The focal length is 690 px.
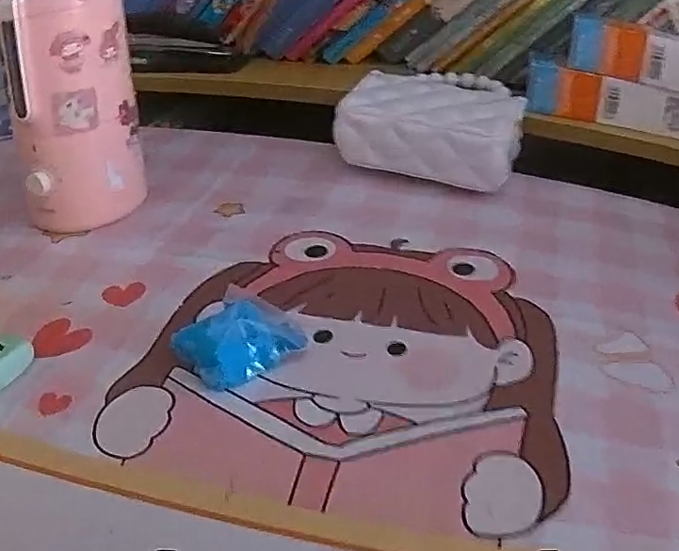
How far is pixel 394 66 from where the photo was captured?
0.610 m

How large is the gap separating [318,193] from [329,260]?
0.089 m

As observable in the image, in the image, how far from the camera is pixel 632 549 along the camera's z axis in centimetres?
23.4

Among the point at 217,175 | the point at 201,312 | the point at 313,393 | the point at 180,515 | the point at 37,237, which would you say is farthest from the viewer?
the point at 217,175

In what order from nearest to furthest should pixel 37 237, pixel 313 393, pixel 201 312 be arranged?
pixel 313 393 < pixel 201 312 < pixel 37 237

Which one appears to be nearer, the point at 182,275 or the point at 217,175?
the point at 182,275

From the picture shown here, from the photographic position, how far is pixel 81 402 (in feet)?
0.990

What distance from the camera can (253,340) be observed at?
314 mm

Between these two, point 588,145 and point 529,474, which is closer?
point 529,474

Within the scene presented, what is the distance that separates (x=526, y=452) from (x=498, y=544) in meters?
0.051

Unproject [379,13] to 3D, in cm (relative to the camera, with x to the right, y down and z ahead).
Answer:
(3.3, -22.9, 58.2)

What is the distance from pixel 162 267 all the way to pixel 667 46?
388 mm

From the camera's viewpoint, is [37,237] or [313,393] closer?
[313,393]

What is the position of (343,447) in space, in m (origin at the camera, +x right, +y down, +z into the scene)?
(0.001, 0.070, 0.280)

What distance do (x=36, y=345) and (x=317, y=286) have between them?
15.3 centimetres

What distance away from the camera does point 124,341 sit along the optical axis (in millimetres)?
340

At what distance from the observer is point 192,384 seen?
0.313 m

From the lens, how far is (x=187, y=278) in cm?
38.7

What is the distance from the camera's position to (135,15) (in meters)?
0.626

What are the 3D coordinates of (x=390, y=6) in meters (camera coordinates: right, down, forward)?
(0.042, -0.234, 0.576)

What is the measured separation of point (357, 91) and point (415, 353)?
230 millimetres

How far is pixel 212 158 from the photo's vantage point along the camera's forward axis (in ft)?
1.748

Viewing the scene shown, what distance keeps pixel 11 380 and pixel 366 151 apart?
0.280 metres
